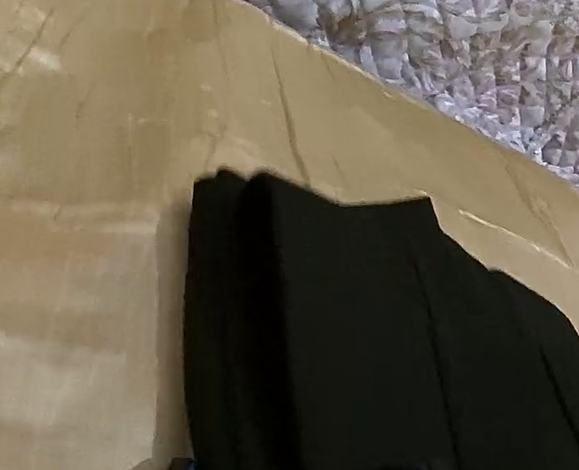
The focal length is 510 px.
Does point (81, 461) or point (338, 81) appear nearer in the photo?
point (81, 461)

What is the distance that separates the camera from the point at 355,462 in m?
0.117

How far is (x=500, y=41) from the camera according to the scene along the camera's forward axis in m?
0.470

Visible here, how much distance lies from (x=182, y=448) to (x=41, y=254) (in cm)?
7.1

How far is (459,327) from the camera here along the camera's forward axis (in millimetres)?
177

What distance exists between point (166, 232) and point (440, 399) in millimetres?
104

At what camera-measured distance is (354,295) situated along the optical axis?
0.159m

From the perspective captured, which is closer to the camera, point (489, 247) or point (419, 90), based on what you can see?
point (489, 247)

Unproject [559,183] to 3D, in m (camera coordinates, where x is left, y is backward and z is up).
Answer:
(-0.289, -0.500, 0.067)

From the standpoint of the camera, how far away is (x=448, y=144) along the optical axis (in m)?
0.389

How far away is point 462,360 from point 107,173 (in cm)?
14.2

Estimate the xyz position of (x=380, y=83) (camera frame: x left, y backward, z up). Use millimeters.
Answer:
(-75, -415, 130)

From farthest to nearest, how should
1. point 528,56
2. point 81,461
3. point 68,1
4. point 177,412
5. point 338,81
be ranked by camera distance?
point 528,56
point 338,81
point 68,1
point 177,412
point 81,461

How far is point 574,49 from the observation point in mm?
482

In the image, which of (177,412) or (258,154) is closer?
(177,412)

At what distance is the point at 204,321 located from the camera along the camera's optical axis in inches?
5.56

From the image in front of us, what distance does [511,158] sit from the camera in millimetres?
469

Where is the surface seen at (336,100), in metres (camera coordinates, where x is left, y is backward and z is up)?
(-0.030, -0.332, 0.090)

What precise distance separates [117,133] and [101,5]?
0.433 feet

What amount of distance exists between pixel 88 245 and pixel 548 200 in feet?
1.415

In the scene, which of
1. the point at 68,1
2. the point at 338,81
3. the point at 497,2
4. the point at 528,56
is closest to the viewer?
the point at 68,1

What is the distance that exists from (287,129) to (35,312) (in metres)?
0.174

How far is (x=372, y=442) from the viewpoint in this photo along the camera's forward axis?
0.124m
